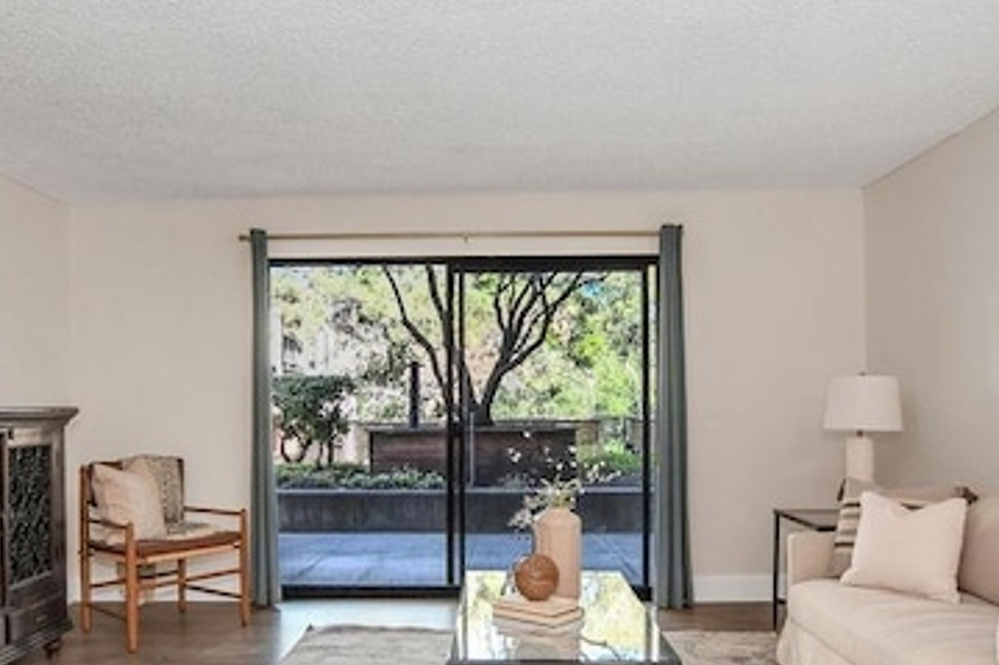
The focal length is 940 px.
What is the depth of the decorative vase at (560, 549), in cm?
355.1
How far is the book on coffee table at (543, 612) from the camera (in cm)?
306.6
